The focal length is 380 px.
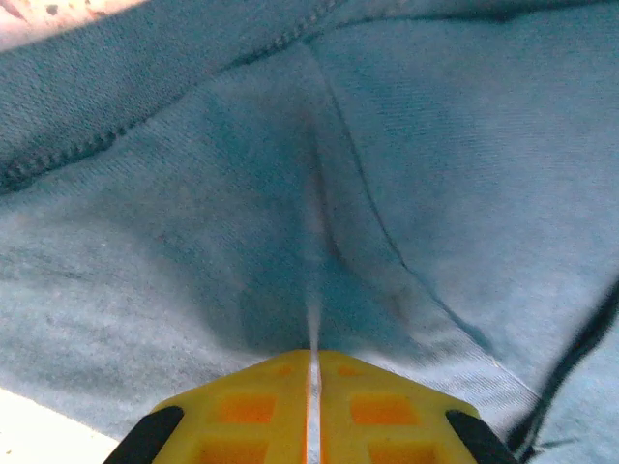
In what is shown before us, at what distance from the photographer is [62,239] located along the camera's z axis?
0.08m

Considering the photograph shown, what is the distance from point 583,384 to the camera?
0.12 metres

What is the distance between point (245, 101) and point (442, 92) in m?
0.04

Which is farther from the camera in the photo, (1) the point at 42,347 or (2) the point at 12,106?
(1) the point at 42,347

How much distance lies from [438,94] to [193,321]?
0.08 meters

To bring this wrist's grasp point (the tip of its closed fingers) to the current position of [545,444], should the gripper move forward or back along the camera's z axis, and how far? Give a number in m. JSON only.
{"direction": "forward", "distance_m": 0.035}

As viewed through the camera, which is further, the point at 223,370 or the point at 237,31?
the point at 223,370

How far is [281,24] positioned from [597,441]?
0.541 ft

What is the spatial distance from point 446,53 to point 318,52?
0.084 feet

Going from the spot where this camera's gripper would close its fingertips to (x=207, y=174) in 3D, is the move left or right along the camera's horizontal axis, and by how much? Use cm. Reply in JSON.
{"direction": "left", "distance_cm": 2.2}

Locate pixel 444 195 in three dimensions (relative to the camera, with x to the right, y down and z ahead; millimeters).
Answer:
(31, -8, 87)

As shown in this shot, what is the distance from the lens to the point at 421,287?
0.10 meters

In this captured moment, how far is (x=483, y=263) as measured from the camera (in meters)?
0.10

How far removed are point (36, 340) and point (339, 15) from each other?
9.8 centimetres

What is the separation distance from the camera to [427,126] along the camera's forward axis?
3.14 inches

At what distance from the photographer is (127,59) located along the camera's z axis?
0.227 feet

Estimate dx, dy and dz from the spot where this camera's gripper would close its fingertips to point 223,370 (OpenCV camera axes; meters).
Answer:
(-0.024, 0.002, 0.005)

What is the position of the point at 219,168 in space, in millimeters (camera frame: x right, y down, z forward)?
(-19, -13, 78)

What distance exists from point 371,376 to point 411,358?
33 mm

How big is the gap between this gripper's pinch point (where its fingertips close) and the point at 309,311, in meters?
0.01

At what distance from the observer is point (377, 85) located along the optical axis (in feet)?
0.25

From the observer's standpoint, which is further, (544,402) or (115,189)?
(544,402)

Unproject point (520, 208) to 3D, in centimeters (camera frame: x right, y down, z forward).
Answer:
(5.1, -0.6, 9.1)

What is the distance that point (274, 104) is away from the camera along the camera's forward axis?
75 millimetres

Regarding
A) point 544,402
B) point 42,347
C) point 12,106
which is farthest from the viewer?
point 544,402

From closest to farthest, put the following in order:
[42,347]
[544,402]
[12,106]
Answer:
[12,106] → [42,347] → [544,402]

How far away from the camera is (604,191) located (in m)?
0.09
